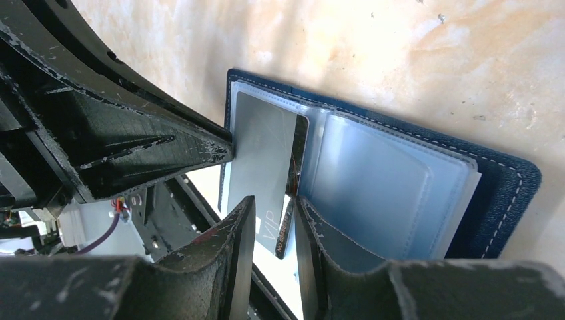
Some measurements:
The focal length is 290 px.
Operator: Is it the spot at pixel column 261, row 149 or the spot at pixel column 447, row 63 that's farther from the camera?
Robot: It would be the spot at pixel column 261, row 149.
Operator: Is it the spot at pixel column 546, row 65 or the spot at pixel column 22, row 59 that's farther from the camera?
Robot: It would be the spot at pixel column 22, row 59.
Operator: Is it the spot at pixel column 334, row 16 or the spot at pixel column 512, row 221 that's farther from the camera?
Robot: It would be the spot at pixel column 334, row 16.
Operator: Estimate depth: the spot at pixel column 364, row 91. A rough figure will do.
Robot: It's 5 inches away.
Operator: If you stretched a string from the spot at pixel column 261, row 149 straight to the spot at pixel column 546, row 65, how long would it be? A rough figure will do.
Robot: approx 5 inches
